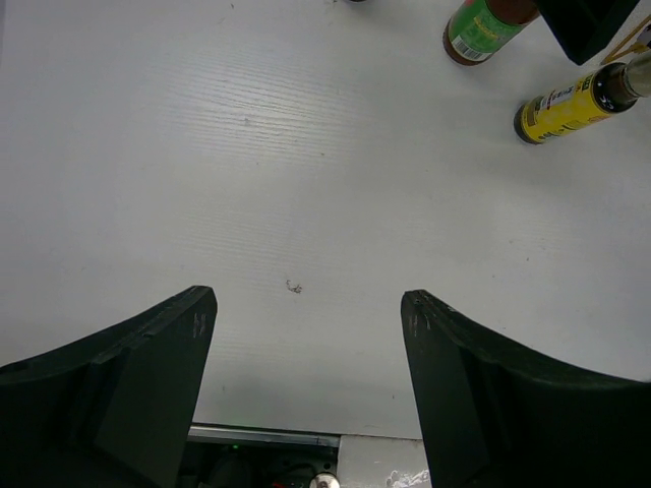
Prompt: Straight-line distance, gripper fingertips to the yellow-labelled bottle near (570, 102) in cm? Leave out the unit.
Response: 29.4

Prompt: Please tell me the depth of the green-labelled bottle near (483, 25) as seen from the camera. I need it in cm. Leave out the unit.
Response: 31.6

Prompt: I need to center on the green-labelled bottle near (483, 25). Shift left or right?
Response: right

